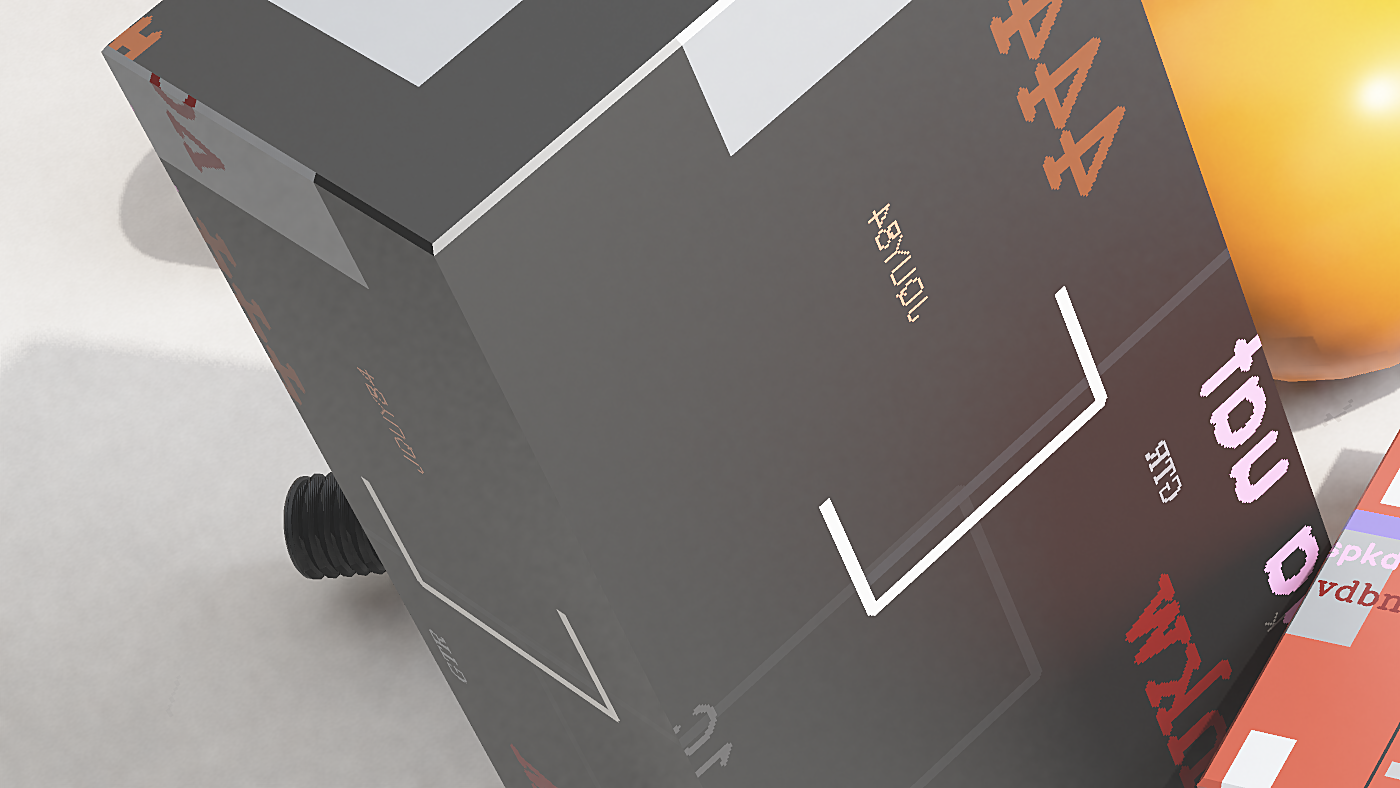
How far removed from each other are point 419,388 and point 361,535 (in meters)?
0.16

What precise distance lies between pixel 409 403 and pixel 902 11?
7.3cm

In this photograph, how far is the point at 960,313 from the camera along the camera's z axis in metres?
0.57

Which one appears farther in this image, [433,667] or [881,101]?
[433,667]

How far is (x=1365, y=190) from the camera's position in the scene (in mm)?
646

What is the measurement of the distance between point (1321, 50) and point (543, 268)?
0.526 feet

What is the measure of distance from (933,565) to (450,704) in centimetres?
13.4

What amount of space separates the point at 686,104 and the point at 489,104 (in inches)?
0.85

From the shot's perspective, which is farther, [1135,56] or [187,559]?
[187,559]

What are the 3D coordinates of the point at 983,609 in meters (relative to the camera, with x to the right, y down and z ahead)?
(0.035, 0.027, 0.597)

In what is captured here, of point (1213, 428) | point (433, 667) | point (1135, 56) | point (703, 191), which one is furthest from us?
point (433, 667)

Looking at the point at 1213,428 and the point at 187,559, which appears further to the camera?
the point at 187,559

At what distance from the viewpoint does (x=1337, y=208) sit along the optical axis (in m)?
0.65

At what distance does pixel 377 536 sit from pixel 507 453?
0.07m

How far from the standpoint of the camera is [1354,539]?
63.0 cm

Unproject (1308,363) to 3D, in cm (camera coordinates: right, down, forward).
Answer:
(8.4, -0.4, 66.6)

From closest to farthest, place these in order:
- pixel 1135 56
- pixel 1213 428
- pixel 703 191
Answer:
pixel 703 191 → pixel 1135 56 → pixel 1213 428

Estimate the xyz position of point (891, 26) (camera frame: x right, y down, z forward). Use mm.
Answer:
(22, -42, 547)

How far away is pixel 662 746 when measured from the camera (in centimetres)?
57.8

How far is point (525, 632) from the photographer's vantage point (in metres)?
0.59

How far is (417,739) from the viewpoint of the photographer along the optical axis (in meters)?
0.70

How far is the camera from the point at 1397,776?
600 millimetres

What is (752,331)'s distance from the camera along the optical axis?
0.55m
